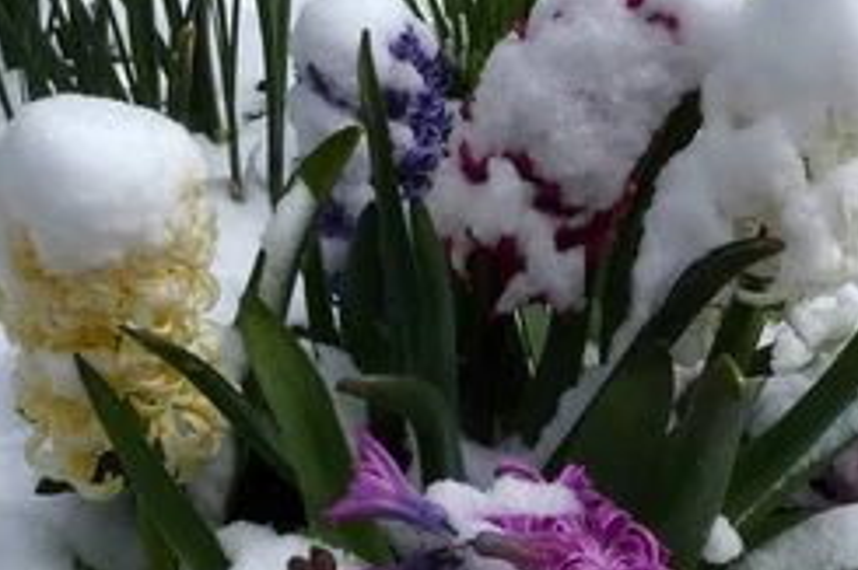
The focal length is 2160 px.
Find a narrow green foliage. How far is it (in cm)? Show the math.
Position in the image: (306, 428)
Edge pixels: (250, 295), (369, 561)
Span in pixels = sqrt((369 - 250)^2 + (561 - 295)^2) = 291 px
Actual span ≈ 11.0 cm
Depth = focal length * actual span / span in pixels = 2160 * 11.0 / 291 = 81.6 cm
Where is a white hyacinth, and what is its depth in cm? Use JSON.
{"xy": [814, 113], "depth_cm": 74.3}
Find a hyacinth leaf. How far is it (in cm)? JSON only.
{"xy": [856, 361], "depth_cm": 87.1}
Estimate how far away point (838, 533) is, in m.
0.934
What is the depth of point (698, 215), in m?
0.779
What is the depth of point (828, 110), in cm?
74.2
